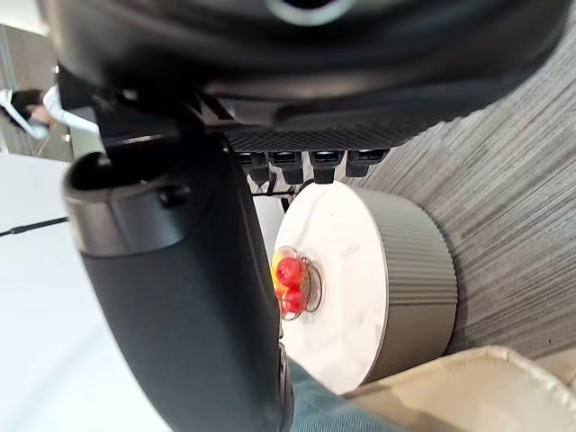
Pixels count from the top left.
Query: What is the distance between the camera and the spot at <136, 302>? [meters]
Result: The depth is 0.050 m.
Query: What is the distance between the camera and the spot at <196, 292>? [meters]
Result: The depth is 0.053 m.
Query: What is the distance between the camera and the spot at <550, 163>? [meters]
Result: The depth is 0.560 m.
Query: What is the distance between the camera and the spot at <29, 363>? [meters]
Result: The depth is 0.751 m.
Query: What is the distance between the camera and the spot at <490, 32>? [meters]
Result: The depth is 0.047 m.
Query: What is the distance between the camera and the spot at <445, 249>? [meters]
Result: The depth is 0.689 m.
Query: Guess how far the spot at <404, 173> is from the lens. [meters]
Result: I'd estimate 0.877 m.
